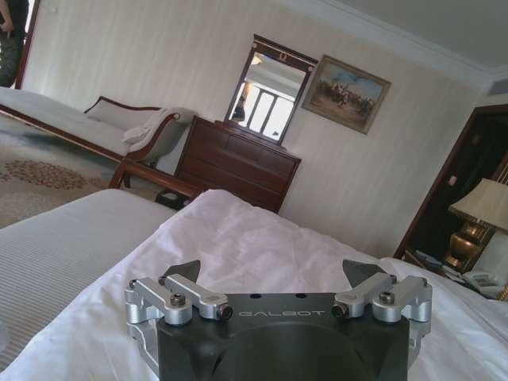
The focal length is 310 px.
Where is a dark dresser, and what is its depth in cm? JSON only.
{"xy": [223, 158], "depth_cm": 312.9}
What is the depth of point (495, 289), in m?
2.00
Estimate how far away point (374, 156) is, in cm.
351.6
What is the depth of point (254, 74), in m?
3.35
